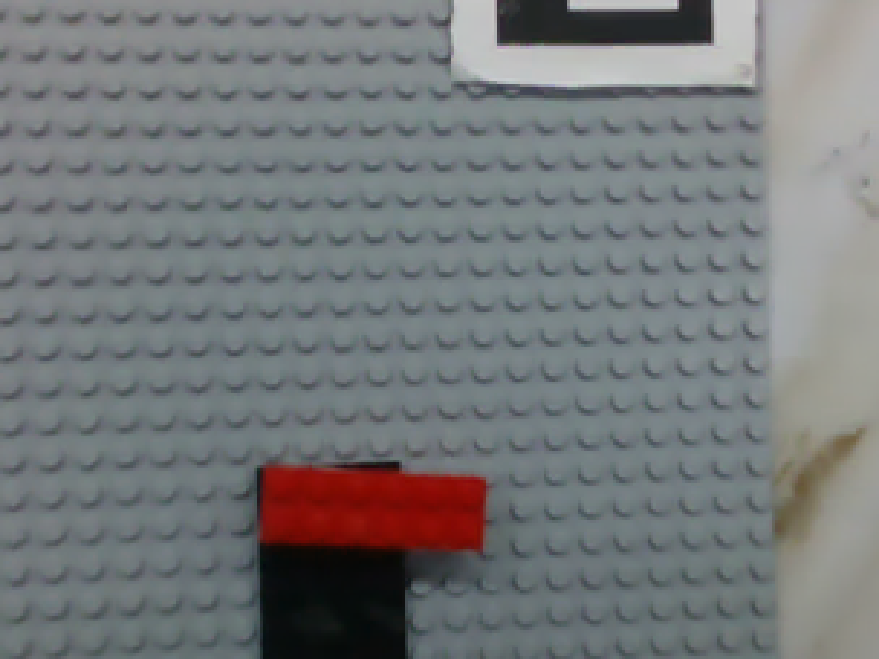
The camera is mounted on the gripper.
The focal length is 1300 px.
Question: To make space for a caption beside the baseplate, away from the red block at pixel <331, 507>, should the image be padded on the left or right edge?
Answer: left

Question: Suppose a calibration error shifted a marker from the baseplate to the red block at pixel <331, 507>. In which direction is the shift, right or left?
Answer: right

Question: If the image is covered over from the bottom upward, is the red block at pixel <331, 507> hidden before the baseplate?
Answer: yes

